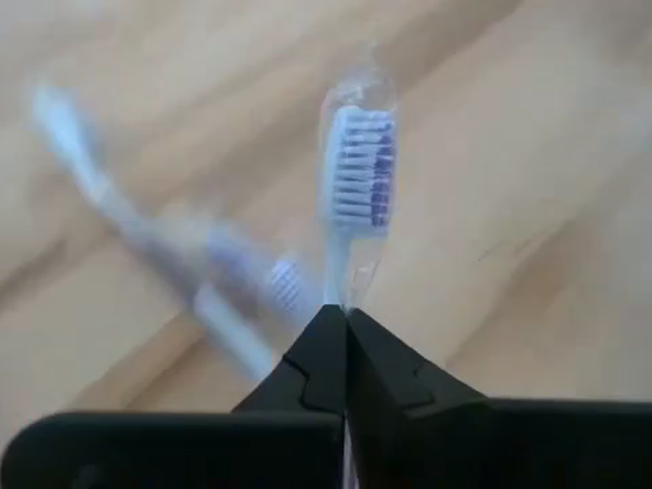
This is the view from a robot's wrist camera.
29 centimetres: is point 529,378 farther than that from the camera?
no
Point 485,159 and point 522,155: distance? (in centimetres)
2.5 centimetres or so.
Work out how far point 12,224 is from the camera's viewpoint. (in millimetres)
Estimated at 173 millimetres.
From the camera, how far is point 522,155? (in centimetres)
Depth: 25.4 centimetres.
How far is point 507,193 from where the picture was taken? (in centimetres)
Its depth is about 24.4 centimetres.
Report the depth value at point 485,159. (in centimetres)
Depth: 24.6 centimetres.
